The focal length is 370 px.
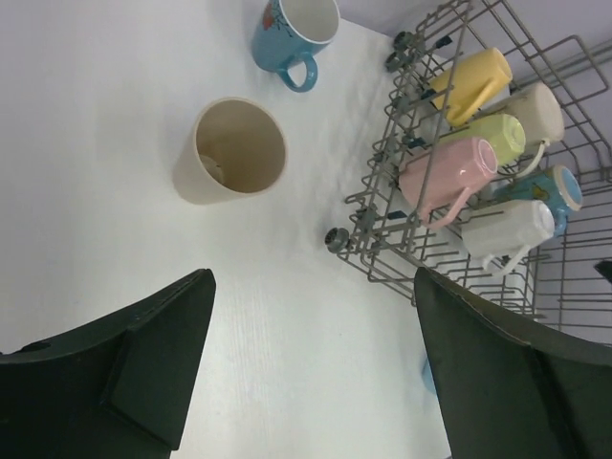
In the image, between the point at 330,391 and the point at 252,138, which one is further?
the point at 330,391

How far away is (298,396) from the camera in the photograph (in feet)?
1.517

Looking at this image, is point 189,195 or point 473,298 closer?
point 473,298

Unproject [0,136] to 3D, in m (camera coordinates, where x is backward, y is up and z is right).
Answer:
(-0.332, 0.084, -0.279)

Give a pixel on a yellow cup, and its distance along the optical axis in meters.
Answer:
(474, 81), 0.555 meters

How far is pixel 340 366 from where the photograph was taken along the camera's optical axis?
1.642ft

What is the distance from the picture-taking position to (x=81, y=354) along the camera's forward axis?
0.068m

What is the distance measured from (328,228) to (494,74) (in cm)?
33.4

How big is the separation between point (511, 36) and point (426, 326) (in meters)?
0.637

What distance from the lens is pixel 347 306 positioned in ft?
1.700

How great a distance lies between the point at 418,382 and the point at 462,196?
0.296 meters

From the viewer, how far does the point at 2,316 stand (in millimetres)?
318

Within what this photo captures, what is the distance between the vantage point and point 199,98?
0.438 metres

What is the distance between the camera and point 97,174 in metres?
0.370

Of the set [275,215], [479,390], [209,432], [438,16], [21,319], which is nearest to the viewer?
[479,390]

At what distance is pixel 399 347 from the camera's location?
22.10 inches

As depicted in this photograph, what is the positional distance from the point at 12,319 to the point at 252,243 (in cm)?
23.9

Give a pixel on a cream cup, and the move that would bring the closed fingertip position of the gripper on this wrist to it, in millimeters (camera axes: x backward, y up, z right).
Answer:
(535,110), offset (-434, 208, 354)

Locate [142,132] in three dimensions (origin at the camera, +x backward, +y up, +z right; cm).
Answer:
(-39.8, 10.5, -18.1)
